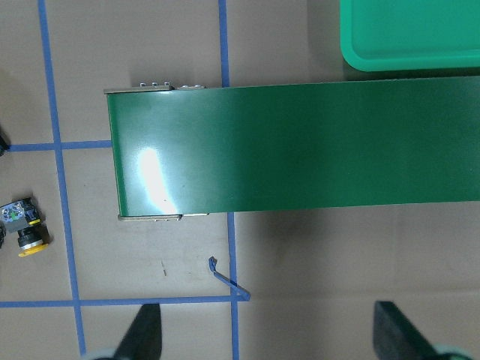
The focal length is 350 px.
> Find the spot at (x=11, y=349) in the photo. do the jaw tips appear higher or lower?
higher
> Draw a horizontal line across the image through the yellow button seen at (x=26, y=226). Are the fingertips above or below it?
below
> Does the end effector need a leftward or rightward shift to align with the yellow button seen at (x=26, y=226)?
left
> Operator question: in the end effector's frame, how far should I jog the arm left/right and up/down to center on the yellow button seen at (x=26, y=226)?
31.0cm to the left, 3.8cm down
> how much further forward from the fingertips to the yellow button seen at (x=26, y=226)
~31.6cm
